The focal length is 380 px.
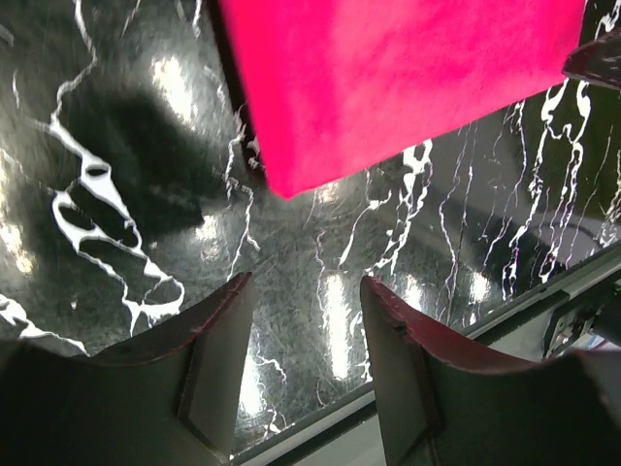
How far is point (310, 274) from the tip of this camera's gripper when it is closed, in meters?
0.06

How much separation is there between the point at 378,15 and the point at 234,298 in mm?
126

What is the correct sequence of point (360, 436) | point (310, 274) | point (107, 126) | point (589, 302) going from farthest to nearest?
point (589, 302), point (360, 436), point (310, 274), point (107, 126)

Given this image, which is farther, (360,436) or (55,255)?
(360,436)

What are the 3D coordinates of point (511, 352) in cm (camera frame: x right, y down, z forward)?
(21.2, 12.4, 39.8)

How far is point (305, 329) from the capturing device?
0.750 feet

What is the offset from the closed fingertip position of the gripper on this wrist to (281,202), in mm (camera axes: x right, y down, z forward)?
(-13, -36, 36)

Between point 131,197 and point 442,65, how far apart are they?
0.15m

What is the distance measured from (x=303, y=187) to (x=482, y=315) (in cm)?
25.0

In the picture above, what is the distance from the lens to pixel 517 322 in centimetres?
38.2

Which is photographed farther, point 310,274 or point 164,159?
point 310,274

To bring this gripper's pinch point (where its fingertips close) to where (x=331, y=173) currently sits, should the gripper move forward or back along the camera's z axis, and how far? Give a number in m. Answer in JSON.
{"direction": "forward", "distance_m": 0.021}

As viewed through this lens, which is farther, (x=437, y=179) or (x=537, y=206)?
(x=537, y=206)

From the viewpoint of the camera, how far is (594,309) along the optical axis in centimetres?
44.1

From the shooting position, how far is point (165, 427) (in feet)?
0.21

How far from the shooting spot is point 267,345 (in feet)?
0.72

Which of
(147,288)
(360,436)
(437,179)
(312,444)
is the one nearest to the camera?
(147,288)

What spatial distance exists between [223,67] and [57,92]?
0.190 feet

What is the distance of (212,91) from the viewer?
0.15 metres

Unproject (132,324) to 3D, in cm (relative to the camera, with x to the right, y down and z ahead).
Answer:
(-8.1, 4.0, 17.1)

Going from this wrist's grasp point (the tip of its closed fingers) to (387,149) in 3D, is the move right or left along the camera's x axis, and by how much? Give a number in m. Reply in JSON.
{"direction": "right", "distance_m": 0.039}

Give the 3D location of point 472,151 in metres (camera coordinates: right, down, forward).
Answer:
(0.103, -0.054, 0.241)

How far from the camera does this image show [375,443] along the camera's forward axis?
322mm

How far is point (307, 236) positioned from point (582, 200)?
29.5 cm

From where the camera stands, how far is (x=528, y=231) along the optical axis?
12.56 inches

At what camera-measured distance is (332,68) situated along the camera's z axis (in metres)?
0.15

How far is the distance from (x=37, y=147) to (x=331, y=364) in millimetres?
204
